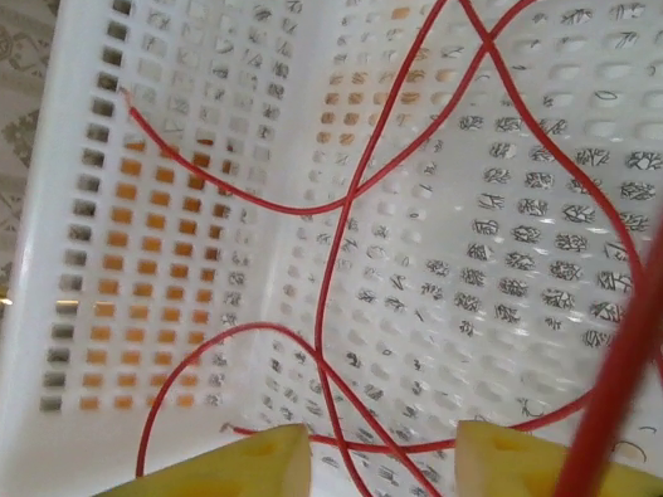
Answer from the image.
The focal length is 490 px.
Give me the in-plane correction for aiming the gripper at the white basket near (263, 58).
left by 52 millimeters and up by 61 millimeters
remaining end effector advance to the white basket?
about 174 millimeters
